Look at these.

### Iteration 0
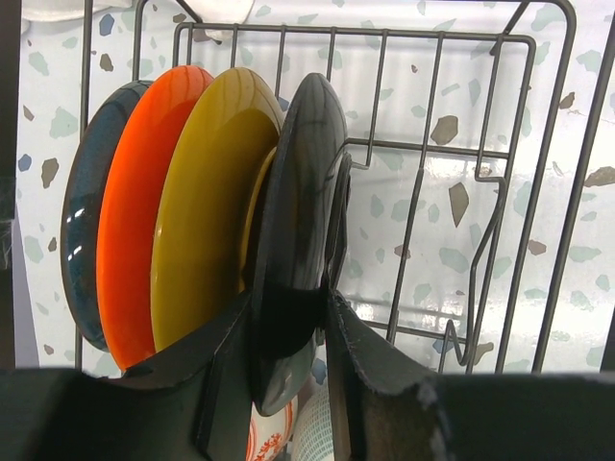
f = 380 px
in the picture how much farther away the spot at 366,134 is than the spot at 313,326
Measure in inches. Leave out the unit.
3.9

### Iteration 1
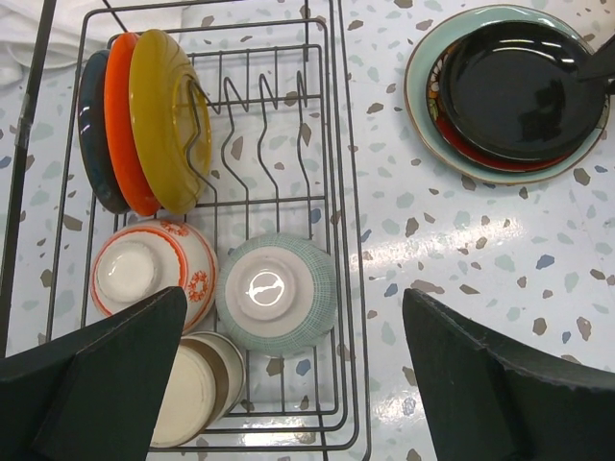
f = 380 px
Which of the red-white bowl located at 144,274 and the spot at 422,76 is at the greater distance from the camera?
spot at 422,76

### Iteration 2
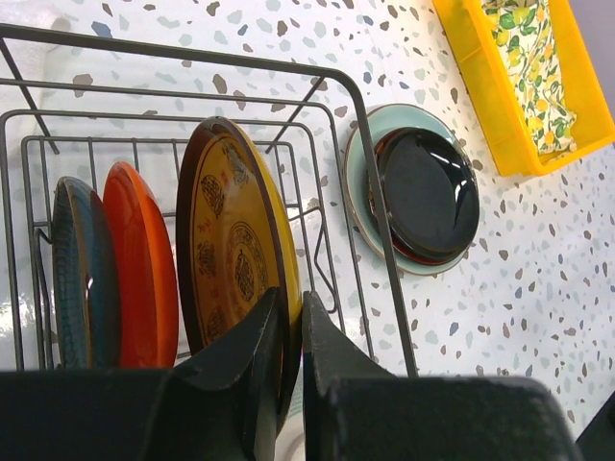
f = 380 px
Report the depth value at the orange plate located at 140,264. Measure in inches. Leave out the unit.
6.3
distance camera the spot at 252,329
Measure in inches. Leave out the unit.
3.9
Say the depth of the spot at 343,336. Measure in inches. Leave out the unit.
3.7

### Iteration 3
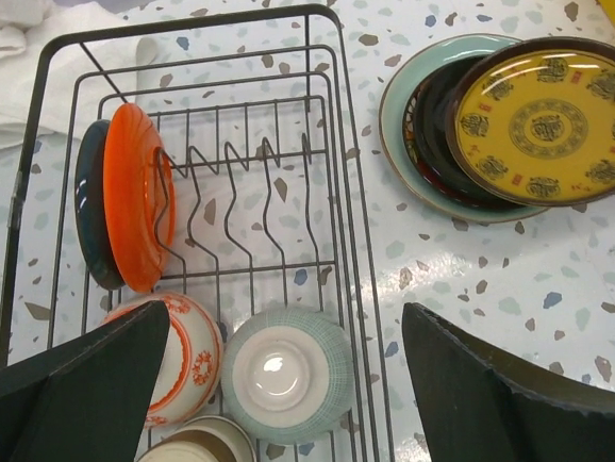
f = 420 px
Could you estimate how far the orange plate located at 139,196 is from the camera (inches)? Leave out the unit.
11.5
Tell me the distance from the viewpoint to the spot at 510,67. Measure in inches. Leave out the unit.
13.9
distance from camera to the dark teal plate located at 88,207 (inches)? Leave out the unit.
11.0
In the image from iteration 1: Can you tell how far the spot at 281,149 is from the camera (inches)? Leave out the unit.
15.5
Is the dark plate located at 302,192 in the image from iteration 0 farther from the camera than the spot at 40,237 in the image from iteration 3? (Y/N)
N
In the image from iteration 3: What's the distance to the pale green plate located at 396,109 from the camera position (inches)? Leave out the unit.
15.9
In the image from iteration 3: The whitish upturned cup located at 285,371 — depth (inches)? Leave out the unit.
11.3
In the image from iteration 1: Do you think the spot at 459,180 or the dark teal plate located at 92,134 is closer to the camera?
dark teal plate located at 92,134
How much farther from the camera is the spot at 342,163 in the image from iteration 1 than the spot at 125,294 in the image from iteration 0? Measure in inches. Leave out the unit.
10.3
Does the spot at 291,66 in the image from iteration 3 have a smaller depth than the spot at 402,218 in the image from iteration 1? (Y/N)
N
